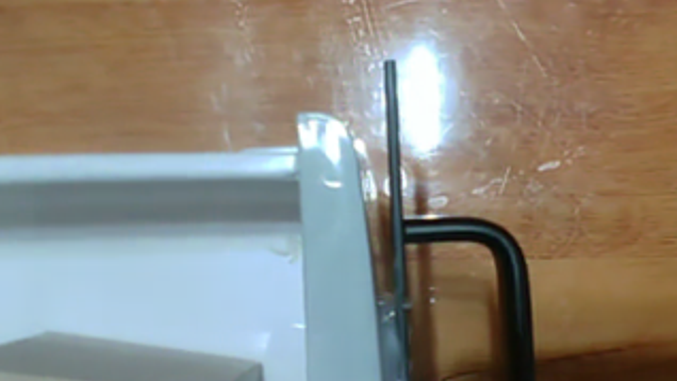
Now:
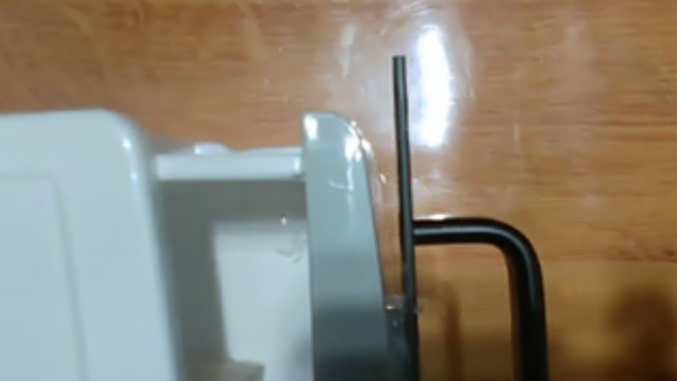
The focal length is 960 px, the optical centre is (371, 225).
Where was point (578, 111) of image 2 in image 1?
[285, 109]
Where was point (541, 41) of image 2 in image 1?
[248, 39]
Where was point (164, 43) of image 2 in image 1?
out of view
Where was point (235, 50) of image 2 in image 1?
out of view
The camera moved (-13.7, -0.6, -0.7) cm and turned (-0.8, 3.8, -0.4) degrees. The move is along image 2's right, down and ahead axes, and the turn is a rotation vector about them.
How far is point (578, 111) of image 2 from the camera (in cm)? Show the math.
Same point in image 1: (285, 109)
Lens distortion: small
With the camera's turn undone = (285, 109) rotated by (0.8, -3.8, 0.4) degrees = (221, 94)
Disparity in x = 221 − 578 = -357 px
Pixels from centre = 221 − 371 = -150 px
Depth = (focal length × move right − pixels from centre × move ahead) ÷ disparity = (960 × (-13.7) − (-150) × (-0.7)) ÷ (-357) = (-13152 − 105) ÷ (-357) = -13257 ÷ (-357) = 37.1 cm
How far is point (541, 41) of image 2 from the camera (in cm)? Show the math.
Same point in image 1: (248, 39)
Lens distortion: small
With the camera's turn undone = (248, 39) rotated by (0.8, -3.8, 0.4) degrees = (184, 22)
Disparity in x = 184 − 541 = -357 px
Pixels from centre = 184 − 371 = -187 px
Depth = (focal length × move right − pixels from centre × move ahead) ÷ disparity = (960 × (-13.7) − (-187) × (-0.7)) ÷ (-357) = (-13152 − 130.9) ÷ (-357) = -13282.9 ÷ (-357) = 37.2 cm
